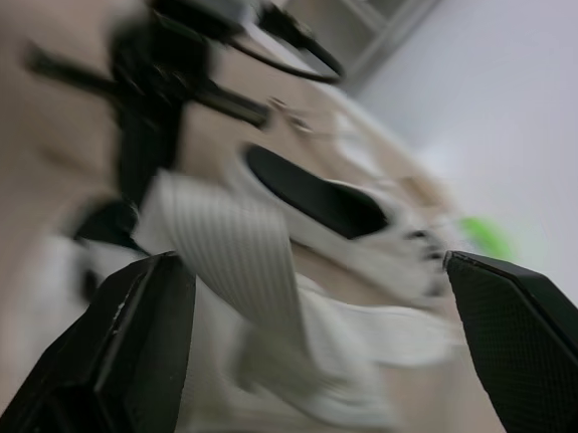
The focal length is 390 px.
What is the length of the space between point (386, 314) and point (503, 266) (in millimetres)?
203

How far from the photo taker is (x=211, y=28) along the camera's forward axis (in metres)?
0.166

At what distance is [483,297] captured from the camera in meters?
0.085

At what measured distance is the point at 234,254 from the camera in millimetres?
85

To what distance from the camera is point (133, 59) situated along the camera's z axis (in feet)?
0.558

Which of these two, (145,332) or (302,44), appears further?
(302,44)

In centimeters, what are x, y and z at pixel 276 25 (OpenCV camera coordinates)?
(-0.6, -8.9, 18.6)

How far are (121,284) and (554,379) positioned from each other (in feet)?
0.249

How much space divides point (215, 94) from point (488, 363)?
0.168 meters

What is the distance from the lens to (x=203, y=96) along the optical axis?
19.3 centimetres

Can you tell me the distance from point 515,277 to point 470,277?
17 millimetres

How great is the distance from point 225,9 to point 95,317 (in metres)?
0.136

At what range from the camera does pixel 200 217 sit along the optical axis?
8.6 cm

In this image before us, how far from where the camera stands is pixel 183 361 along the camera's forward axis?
8.4 centimetres

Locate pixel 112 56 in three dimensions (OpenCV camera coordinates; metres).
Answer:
(-0.081, -0.073, 0.179)

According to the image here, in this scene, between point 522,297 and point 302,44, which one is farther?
point 302,44

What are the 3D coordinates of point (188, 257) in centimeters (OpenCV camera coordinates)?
(-2.2, 0.9, 8.4)

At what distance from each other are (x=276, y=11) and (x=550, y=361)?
0.570ft

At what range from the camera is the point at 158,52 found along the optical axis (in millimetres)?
169

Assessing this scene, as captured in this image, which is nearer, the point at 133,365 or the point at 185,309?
the point at 133,365

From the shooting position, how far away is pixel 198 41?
172 mm

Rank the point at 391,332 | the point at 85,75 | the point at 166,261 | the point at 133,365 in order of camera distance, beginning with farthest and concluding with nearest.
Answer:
the point at 391,332 > the point at 85,75 > the point at 166,261 > the point at 133,365

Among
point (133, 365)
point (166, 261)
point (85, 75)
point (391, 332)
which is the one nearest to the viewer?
point (133, 365)
